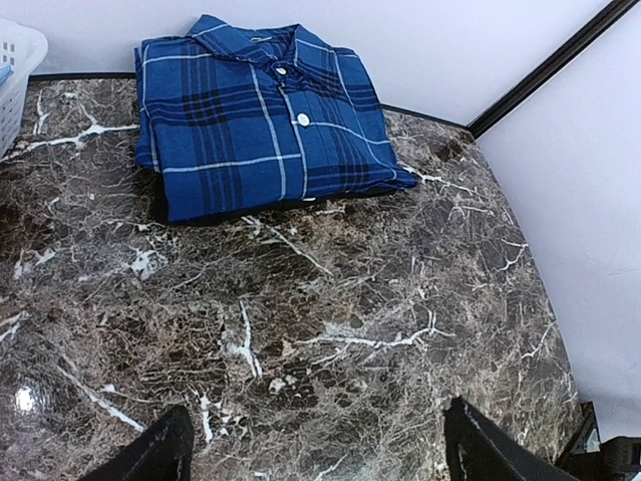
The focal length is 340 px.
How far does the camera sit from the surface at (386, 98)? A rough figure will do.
~60 centimeters
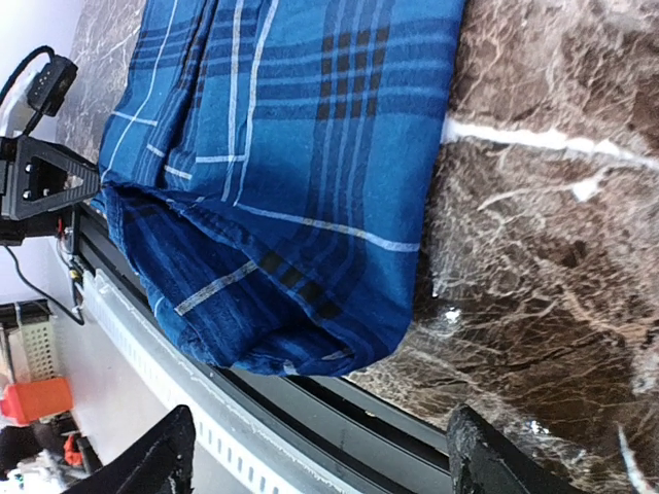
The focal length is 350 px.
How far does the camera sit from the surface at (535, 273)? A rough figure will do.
~10 centimeters
